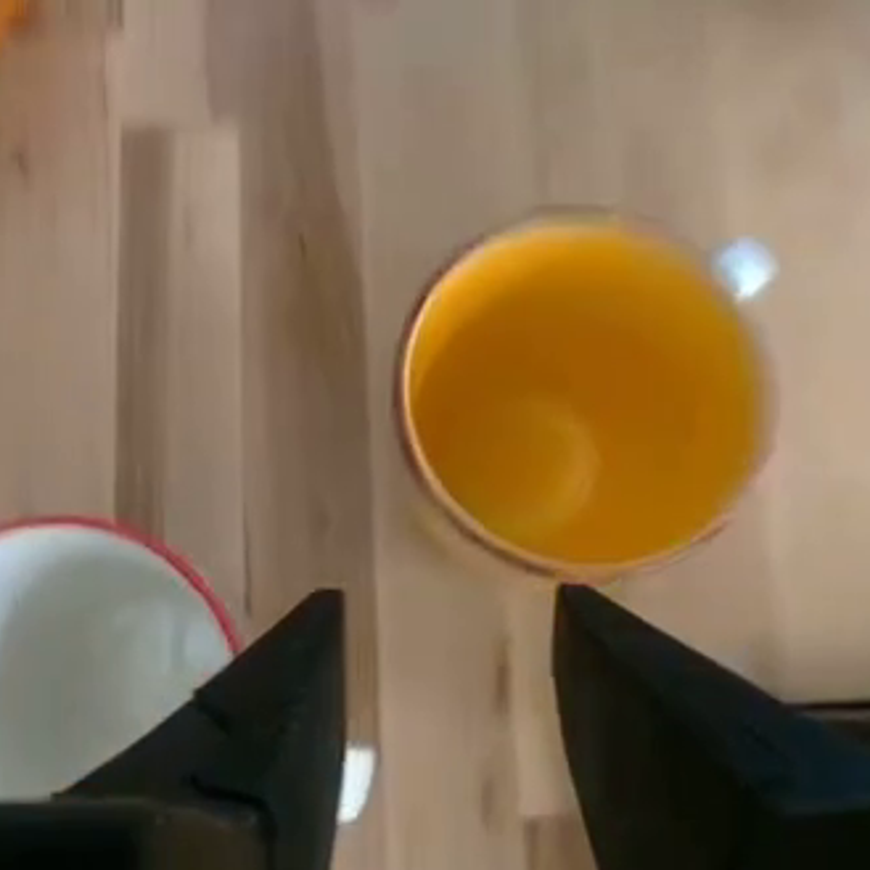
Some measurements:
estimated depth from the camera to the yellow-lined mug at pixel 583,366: 26.0 centimeters
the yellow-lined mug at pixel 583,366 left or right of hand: right
